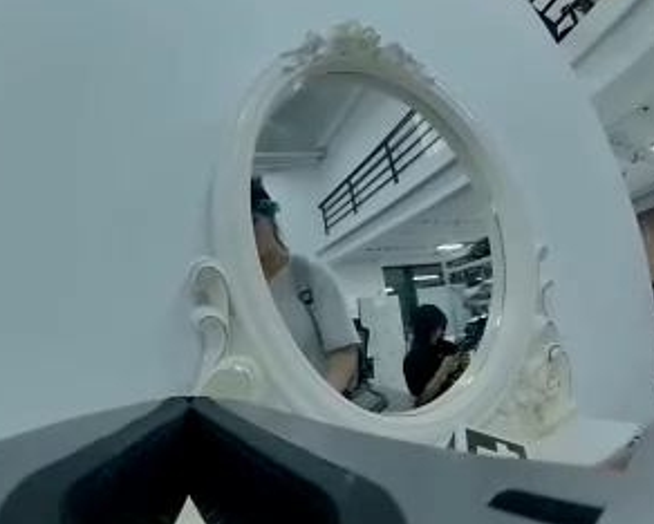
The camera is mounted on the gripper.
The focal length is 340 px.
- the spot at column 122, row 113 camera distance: 45.0 cm
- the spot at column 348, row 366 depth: 52.9 cm
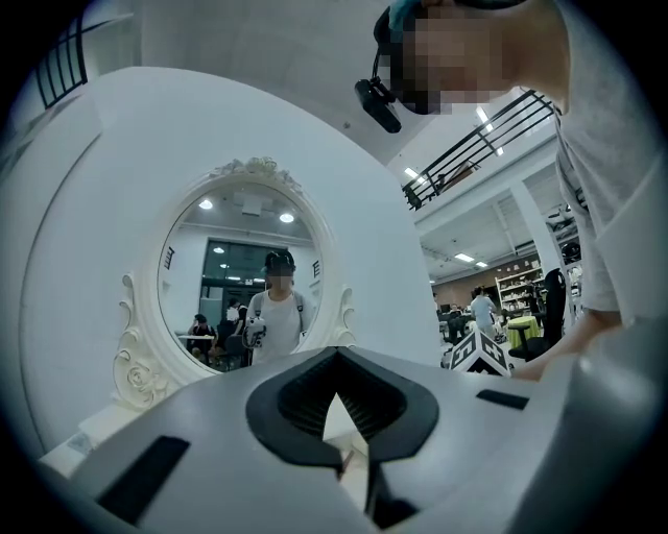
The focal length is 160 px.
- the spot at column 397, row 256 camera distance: 73.6 cm
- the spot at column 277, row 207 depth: 50.7 cm
